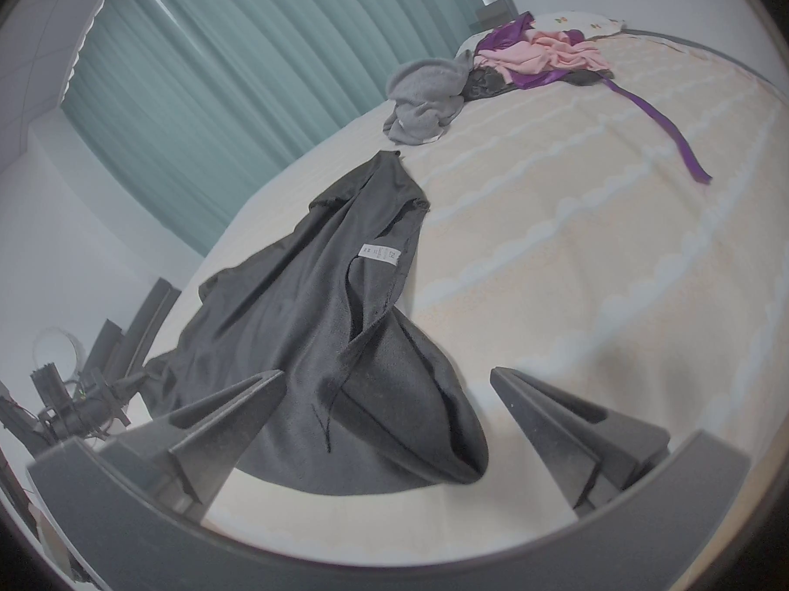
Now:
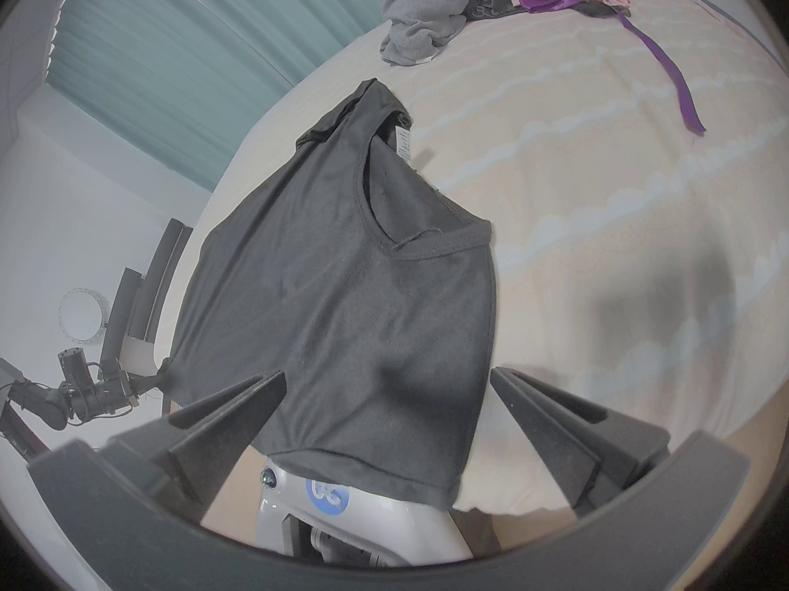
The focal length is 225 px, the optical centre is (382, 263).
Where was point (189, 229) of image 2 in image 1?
[177, 291]
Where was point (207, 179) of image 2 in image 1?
[200, 243]
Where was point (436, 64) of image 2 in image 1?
[445, 142]
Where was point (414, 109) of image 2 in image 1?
[430, 188]
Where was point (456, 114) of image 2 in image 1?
[480, 192]
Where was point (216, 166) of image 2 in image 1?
[211, 232]
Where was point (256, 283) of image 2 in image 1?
[254, 373]
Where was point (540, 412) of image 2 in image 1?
on the gripper
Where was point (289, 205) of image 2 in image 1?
[294, 284]
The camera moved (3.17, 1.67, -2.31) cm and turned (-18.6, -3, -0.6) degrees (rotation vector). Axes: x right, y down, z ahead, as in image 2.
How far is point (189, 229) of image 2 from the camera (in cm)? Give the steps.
In image 1: (177, 291)
Lens distortion: too large to triangulate
Depth ≈ 191.0 cm
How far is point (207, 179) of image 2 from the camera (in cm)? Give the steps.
In image 1: (200, 243)
Lens distortion: too large to triangulate
Depth ≈ 201.0 cm
